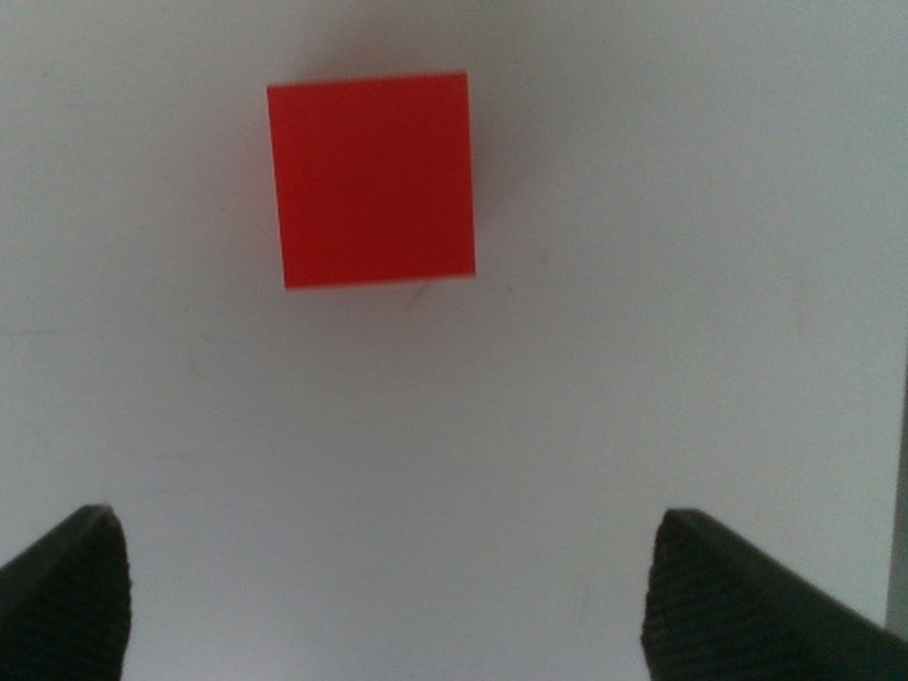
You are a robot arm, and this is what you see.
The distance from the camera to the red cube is 20.4 cm.
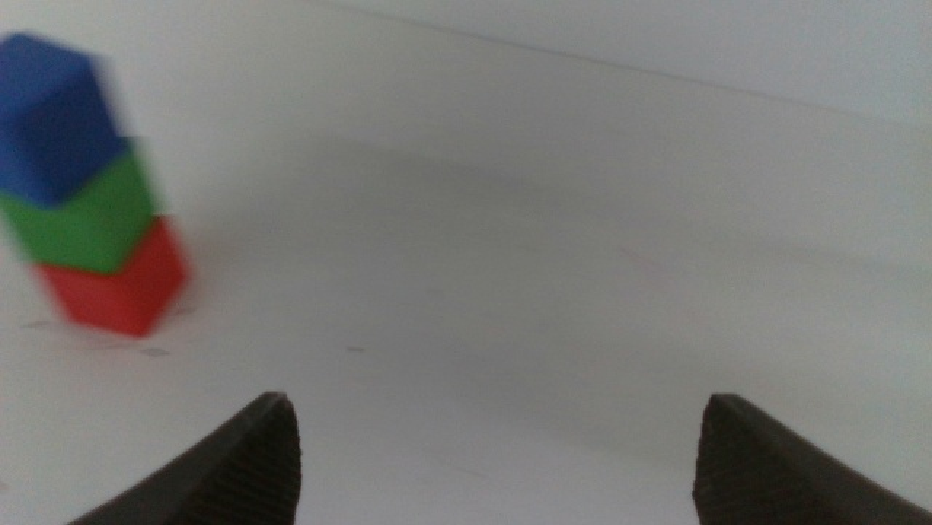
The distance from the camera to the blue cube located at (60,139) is 29.7 cm.
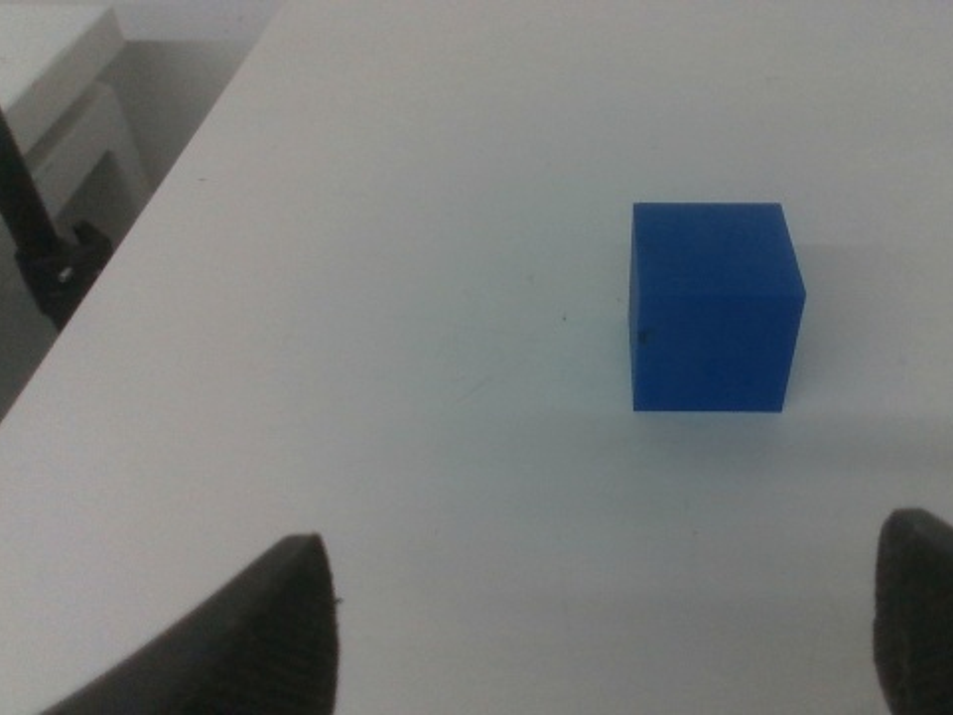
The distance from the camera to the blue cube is 25.7 cm.
